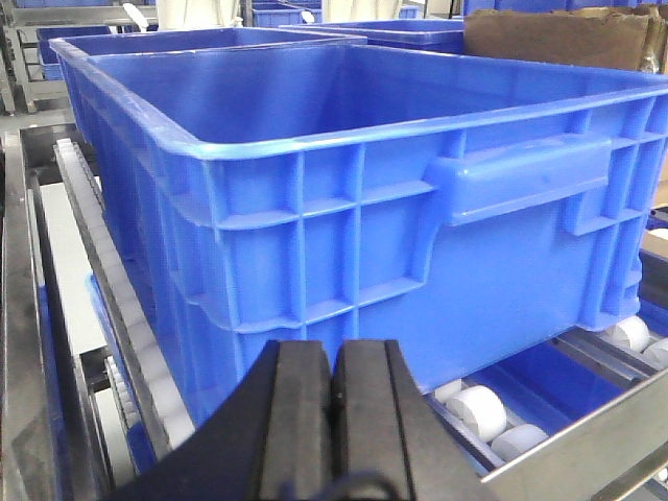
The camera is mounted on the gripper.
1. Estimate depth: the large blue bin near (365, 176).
approx. 222 mm
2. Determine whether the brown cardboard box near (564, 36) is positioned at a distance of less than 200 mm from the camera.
no
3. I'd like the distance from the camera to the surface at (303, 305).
approx. 227 mm
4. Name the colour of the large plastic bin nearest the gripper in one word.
Blue
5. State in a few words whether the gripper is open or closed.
It's closed.
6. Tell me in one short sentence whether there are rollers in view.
Yes, there are white rollers in view.
